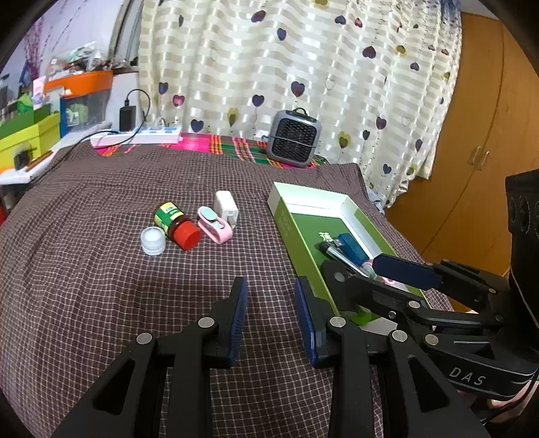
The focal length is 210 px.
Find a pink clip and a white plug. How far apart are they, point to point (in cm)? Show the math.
Pink clip: pixel (219, 236), depth ≈ 21.9 cm
White plug: pixel (225, 207), depth ≈ 23.3 cm
Offset in the image plane ≈ 3.2 cm
Depth offset = 23.3 - 21.9 = 1.4 cm
Straight-line distance = sqrt(offset in the image plane^2 + depth offset^2) = sqrt(3.2^2 + 1.4^2) = 3.5 cm
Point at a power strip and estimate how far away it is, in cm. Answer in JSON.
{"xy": [165, 135], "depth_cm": 42.2}
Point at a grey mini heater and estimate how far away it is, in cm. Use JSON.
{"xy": [294, 134], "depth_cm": 45.0}
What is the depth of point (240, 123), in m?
0.665
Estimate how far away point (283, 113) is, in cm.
43.0
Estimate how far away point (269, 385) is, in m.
0.125
